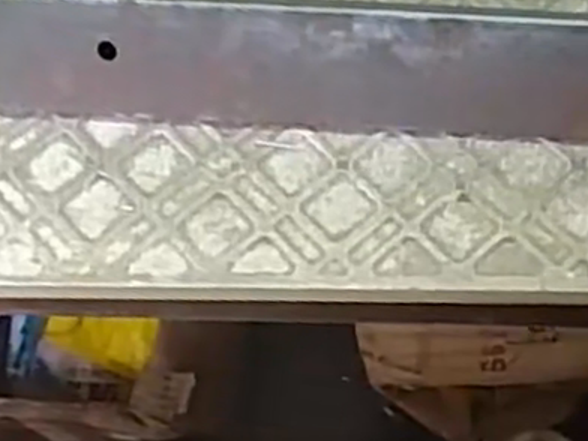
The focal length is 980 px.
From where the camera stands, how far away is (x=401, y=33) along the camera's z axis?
11.48 inches

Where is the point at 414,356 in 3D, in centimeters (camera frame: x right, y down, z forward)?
(11.9, 13.2, 94.7)

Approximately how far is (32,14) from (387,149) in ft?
0.367

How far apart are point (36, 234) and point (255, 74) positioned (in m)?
0.079

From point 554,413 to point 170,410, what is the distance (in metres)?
0.392

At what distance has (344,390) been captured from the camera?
3.684 ft

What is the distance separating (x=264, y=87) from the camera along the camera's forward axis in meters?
0.308

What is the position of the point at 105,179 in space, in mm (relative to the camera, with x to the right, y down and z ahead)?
(-54, -12, 314)

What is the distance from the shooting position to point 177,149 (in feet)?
1.032

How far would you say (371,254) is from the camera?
0.287 meters

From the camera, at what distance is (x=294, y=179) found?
303 mm

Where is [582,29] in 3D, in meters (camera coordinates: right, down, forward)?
(0.084, -0.056, 0.278)

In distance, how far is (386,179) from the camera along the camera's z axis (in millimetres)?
297

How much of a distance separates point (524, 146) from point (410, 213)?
0.042 metres

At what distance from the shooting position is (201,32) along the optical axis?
0.307 meters

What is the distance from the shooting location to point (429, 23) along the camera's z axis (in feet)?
0.948

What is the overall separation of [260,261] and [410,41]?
78 mm
